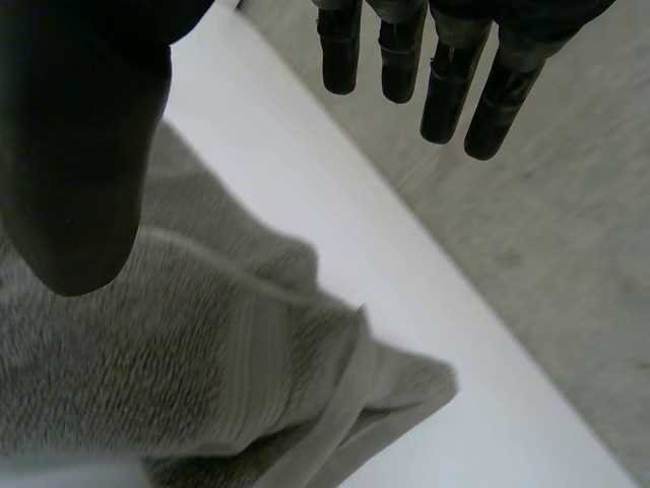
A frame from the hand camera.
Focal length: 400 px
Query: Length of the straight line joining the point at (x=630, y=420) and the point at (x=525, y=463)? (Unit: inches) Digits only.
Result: 8.6
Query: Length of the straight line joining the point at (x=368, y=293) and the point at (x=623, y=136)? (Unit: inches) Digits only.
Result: 14.9
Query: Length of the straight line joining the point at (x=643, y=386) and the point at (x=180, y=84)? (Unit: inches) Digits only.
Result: 27.8
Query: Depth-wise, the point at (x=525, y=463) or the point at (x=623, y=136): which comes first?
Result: point at (x=525, y=463)
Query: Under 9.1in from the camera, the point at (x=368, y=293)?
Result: no
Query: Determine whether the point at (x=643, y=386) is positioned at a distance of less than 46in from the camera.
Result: yes
